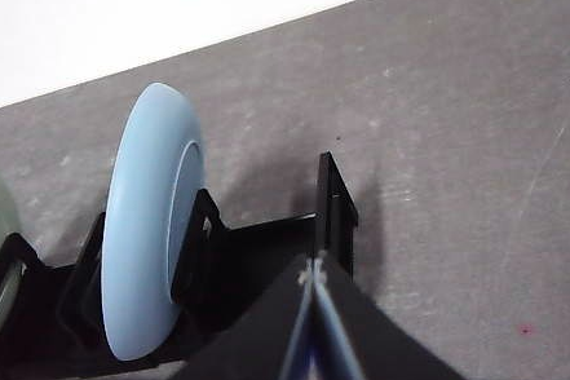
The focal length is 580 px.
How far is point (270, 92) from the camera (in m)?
0.70
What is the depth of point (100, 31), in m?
0.85
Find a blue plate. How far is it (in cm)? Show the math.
Location: (158, 166)
Edges: (123, 359), (175, 90)
Span in the image = sqrt((175 - 123)^2 + (359 - 90)^2) = 274 px
Real span ≈ 18.1 cm
Depth = focal length * real span / span in the image = 580 * 18.1 / 274 = 38.3 cm
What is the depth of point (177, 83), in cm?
79.4
